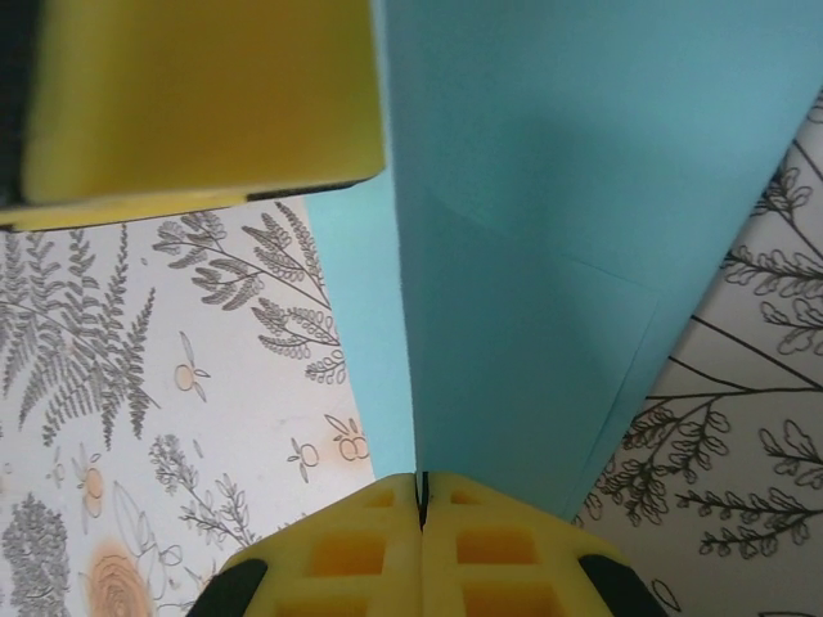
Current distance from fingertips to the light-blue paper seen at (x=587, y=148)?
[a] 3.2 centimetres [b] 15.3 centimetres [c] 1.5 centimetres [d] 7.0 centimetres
d

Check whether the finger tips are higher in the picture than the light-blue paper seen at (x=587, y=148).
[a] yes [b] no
b

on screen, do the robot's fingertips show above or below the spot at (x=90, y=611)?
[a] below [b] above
b

